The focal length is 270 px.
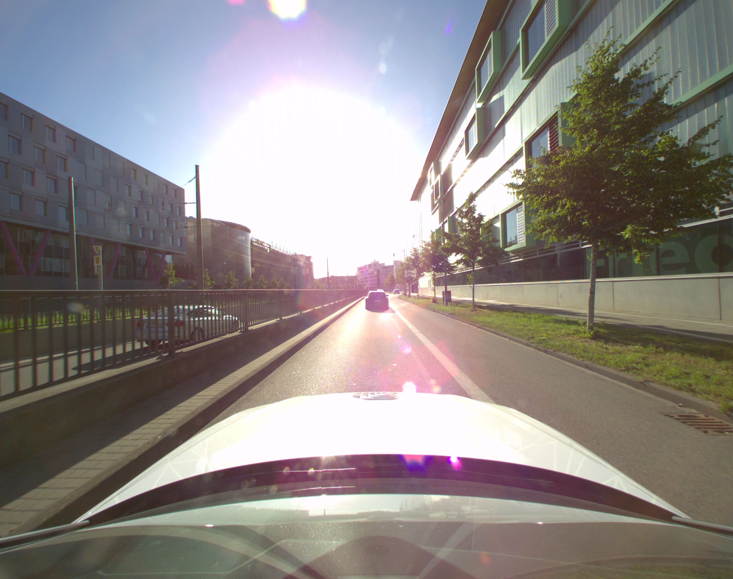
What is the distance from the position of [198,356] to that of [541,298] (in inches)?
758

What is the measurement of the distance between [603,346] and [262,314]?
28.0 ft

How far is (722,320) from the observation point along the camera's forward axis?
8.40 m

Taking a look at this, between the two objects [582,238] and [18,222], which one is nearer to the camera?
[582,238]

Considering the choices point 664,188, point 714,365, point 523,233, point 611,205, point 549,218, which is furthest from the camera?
point 523,233

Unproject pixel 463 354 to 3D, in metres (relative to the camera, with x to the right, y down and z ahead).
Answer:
(2.09, 1.51, 6.25)

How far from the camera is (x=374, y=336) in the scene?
901cm

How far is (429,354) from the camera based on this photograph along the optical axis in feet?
20.9

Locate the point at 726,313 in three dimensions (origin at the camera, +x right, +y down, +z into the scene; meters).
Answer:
(10.90, 0.76, 8.44)

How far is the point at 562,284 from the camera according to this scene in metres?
15.7

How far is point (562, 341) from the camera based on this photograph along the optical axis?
269 inches

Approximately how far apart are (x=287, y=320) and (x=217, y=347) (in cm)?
414

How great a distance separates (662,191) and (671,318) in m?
6.37

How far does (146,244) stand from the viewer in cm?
5624

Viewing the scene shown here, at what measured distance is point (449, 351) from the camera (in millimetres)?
6580

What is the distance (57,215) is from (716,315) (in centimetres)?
6674

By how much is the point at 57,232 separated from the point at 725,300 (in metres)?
67.3

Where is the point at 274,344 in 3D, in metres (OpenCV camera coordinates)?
(-2.53, 1.46, 7.13)

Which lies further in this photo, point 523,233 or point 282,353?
point 523,233

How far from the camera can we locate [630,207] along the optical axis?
701cm

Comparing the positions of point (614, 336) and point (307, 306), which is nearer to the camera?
point (614, 336)

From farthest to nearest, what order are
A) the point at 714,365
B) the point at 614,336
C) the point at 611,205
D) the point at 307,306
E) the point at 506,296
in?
the point at 506,296
the point at 307,306
the point at 614,336
the point at 611,205
the point at 714,365

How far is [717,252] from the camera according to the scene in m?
45.9
